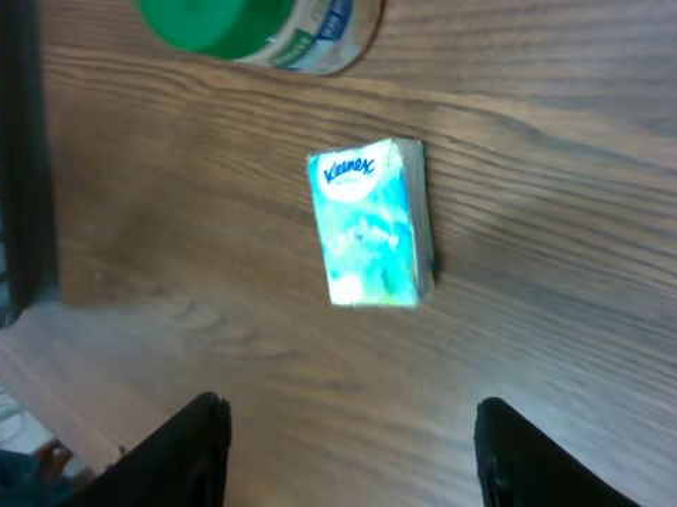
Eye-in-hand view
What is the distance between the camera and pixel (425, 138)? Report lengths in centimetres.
~21.2 centimetres.
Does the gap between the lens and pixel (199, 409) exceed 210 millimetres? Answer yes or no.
No.
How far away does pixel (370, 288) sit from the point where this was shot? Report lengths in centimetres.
~21.5 centimetres.
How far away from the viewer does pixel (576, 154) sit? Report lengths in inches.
~7.0 inches.
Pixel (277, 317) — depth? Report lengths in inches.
~11.5 inches.
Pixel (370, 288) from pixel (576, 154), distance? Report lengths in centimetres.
~10.4 centimetres.
